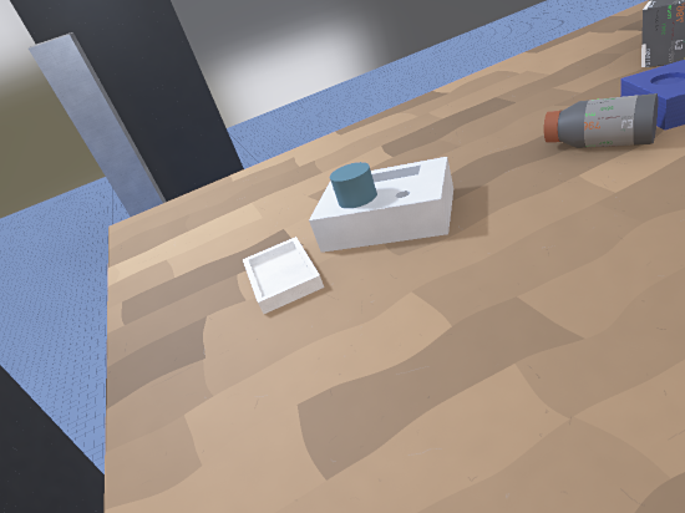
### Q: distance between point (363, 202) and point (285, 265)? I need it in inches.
3.6 inches.

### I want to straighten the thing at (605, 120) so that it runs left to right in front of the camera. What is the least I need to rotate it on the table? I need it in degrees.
32 deg.

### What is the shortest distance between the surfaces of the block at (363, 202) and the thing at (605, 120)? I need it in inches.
4.0 inches.

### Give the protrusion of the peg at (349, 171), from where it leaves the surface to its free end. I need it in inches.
1.1 inches.

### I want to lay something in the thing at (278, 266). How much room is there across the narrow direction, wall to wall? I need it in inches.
1.8 inches.

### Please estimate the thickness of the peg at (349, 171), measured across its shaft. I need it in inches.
1.5 inches.

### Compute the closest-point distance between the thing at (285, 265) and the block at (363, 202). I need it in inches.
0.6 inches.

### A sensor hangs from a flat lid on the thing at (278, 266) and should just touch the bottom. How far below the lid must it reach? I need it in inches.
0.3 inches.

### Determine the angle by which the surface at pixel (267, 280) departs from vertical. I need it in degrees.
90 deg.

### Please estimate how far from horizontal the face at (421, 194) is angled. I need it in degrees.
1 deg.

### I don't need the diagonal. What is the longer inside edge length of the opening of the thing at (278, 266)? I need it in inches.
3.0 inches.

